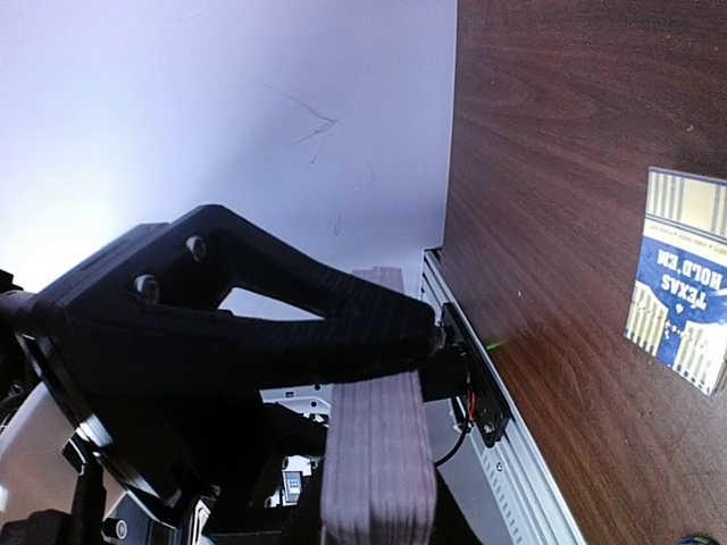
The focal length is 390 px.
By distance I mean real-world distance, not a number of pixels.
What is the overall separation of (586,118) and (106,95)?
0.554 metres

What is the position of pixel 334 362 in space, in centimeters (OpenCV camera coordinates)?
(-0.8, 2.0, 8.2)

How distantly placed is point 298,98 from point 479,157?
243mm

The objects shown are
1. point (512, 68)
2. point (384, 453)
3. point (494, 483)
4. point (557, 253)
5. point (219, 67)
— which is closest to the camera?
point (384, 453)

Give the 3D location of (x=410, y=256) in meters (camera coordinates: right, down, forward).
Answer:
(0.066, -0.022, 0.613)

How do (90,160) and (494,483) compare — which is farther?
(90,160)

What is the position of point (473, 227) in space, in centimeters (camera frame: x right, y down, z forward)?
(11.7, -4.7, 42.4)

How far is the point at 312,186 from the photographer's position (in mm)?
529

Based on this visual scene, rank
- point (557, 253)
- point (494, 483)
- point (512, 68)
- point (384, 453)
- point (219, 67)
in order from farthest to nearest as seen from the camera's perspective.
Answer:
point (219, 67), point (494, 483), point (512, 68), point (557, 253), point (384, 453)

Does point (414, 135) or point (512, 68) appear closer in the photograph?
point (512, 68)

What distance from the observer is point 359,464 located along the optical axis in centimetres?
6.6

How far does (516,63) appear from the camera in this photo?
27.9cm

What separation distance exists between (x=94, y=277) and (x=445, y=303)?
461 millimetres

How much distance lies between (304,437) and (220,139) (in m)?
0.451

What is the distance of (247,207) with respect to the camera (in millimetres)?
534

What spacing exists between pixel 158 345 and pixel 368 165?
0.473 metres

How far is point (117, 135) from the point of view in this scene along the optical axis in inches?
17.35

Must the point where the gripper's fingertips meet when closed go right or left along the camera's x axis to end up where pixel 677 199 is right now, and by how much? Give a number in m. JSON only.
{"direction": "right", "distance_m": 0.136}

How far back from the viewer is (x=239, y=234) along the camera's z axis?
0.111 meters

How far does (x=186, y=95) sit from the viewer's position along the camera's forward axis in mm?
430

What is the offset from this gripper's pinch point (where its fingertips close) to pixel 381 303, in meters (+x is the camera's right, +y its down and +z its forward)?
(0.001, -0.046, 0.002)

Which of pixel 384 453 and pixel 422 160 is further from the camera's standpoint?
pixel 422 160

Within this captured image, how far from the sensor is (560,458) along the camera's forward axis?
0.263 meters

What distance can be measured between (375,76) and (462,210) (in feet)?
0.664

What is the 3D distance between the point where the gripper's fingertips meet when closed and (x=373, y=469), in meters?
0.032

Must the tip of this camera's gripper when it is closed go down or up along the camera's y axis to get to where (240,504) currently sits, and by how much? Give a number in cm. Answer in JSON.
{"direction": "down", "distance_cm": 2.3}

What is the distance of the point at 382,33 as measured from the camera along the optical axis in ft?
1.362
